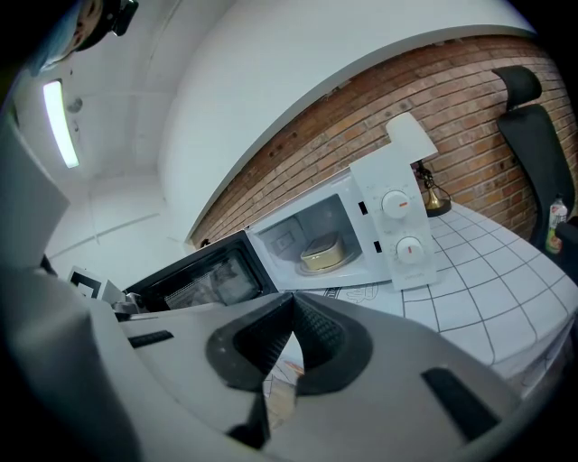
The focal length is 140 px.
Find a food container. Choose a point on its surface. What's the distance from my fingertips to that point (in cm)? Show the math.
Where the fingertips would meet: pixel (282, 292), depth ≈ 10.7 cm
Food container: pixel (326, 251), depth ≈ 34.3 cm
Ahead = object depth - fingertip depth = 34.3 - 10.7 = 23.6 cm
Right of the fingertips ≈ 9.7 cm
Down from the fingertips ≈ 0.7 cm
Distance = sqrt(ahead^2 + right^2 + down^2) = sqrt(23.6^2 + 9.7^2 + 0.7^2) = 25.5 cm
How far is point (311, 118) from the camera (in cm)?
60.0
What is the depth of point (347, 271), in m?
0.300
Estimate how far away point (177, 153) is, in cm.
119.8
